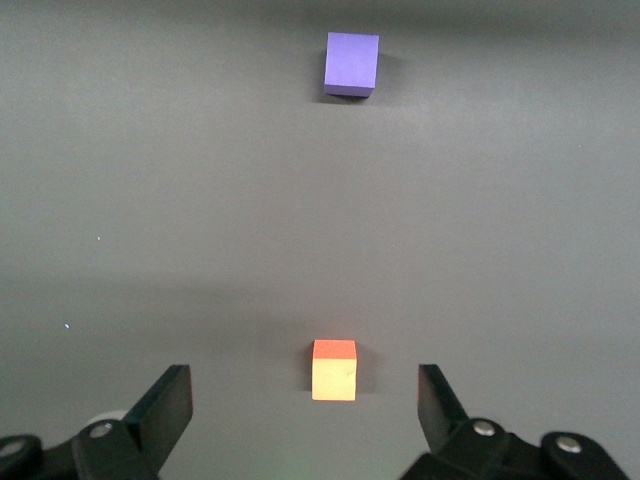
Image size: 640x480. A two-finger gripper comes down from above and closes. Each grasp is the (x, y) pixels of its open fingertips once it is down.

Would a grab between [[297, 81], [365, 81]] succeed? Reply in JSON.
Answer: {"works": false, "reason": "finger_hits_object"}

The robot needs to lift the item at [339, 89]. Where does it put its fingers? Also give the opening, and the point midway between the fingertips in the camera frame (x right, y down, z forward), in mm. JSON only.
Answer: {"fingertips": [[319, 66], [382, 69]], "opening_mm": 81, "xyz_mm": [36, -222, 492]}

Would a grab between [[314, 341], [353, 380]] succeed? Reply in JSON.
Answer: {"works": false, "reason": "finger_hits_object"}

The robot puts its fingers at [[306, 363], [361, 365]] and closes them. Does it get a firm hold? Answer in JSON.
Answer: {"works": true}

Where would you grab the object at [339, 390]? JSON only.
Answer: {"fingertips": [[307, 367], [361, 368]]}

